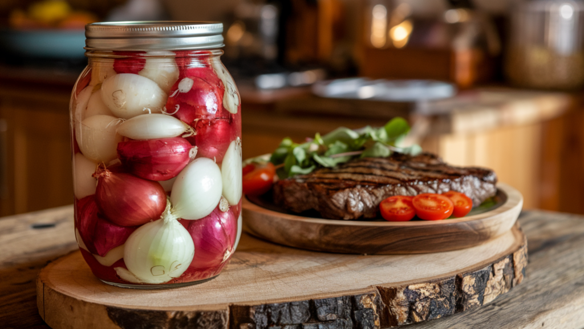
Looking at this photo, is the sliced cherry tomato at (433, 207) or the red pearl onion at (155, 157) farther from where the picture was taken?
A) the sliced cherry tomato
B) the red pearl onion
A)
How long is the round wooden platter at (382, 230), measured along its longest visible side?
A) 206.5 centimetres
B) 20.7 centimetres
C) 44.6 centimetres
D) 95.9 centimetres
B)
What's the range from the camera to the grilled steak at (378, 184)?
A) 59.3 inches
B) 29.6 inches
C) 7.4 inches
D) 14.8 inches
B)
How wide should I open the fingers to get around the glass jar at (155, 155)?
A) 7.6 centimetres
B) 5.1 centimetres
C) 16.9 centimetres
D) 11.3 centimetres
D)
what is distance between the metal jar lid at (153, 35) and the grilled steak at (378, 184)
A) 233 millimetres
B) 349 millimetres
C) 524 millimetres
A)
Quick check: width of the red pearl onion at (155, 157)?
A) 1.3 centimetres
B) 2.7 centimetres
B)
